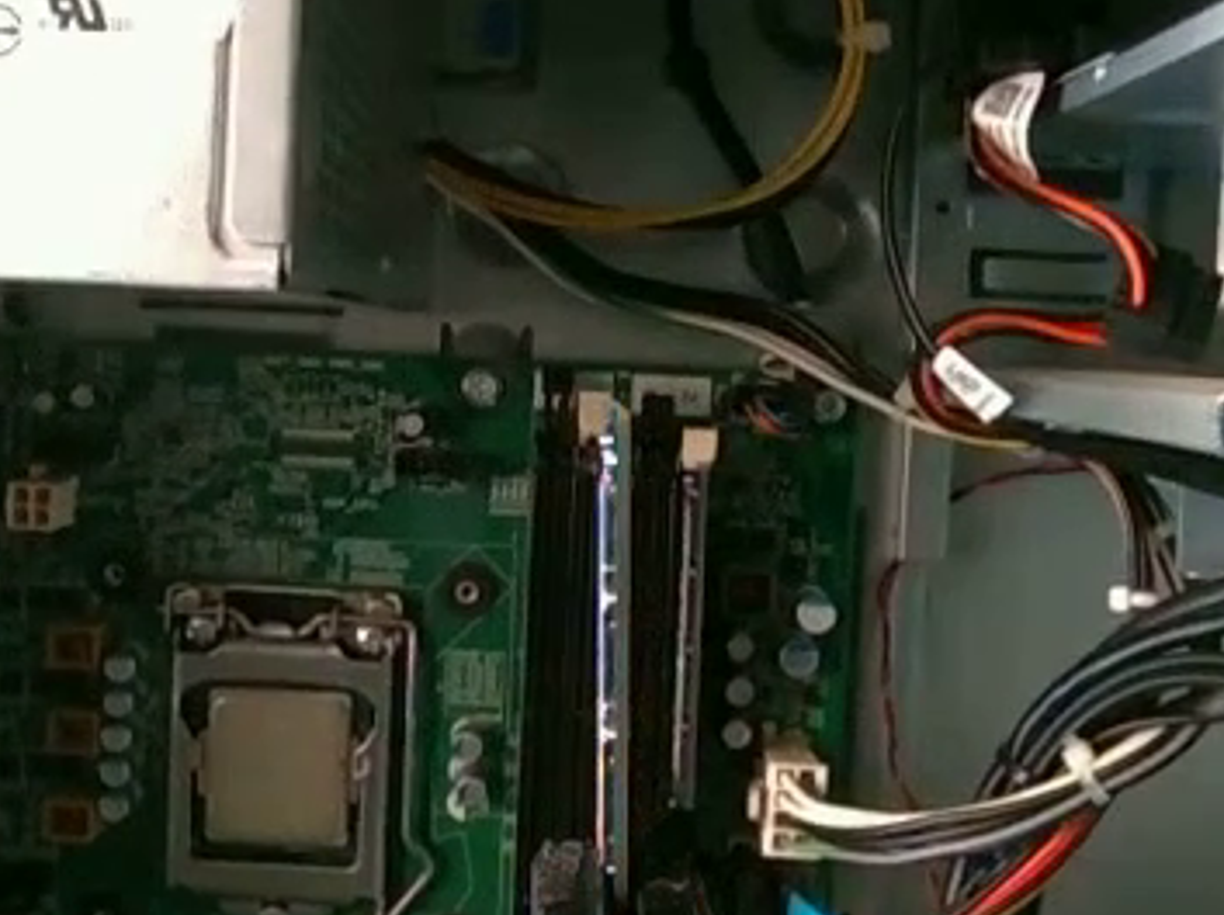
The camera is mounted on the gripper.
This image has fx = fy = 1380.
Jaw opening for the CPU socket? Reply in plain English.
4.9 cm or so.
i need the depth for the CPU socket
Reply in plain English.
Its depth is about 28.6 cm.
